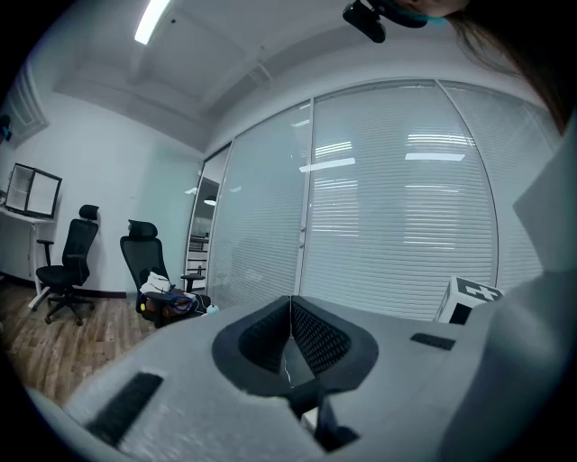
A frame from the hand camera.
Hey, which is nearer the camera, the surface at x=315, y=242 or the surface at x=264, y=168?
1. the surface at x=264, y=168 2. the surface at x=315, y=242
2.
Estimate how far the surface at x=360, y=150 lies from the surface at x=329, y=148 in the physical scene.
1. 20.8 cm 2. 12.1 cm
1.
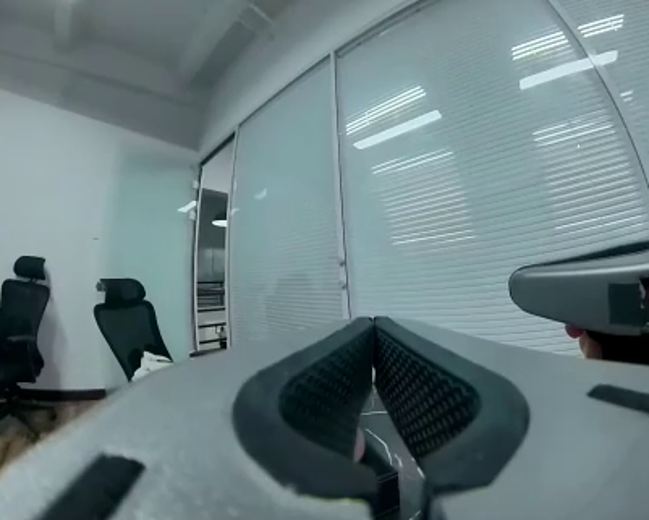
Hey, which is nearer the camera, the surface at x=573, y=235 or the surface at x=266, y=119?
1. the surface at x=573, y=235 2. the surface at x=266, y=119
1.
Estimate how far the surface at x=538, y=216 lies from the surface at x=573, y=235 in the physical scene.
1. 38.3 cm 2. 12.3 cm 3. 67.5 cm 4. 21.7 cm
2.
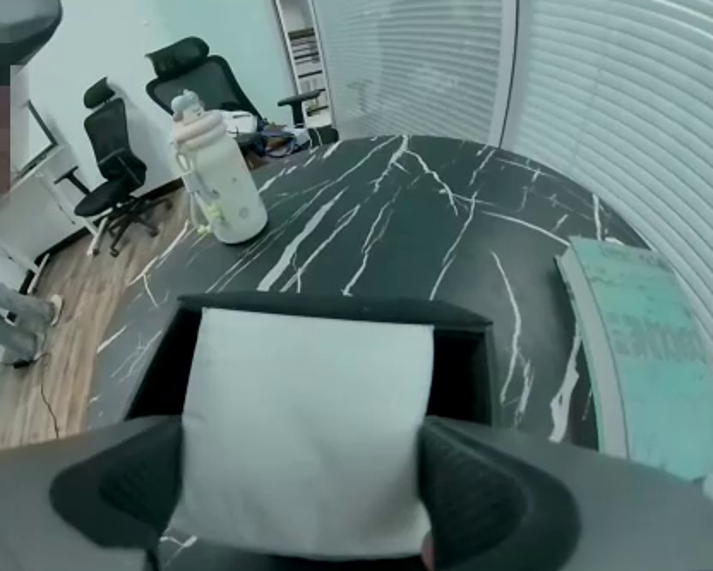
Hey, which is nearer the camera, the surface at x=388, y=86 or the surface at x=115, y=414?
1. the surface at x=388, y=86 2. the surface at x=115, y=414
2.
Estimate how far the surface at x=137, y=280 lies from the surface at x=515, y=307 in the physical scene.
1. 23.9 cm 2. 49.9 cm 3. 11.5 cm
2.
